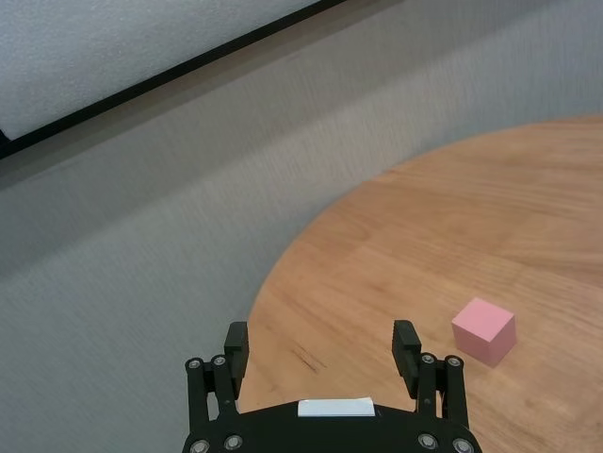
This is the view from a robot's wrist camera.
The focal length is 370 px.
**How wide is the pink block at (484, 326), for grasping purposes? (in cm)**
4.4 cm

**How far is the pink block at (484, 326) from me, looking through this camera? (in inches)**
10.0 in

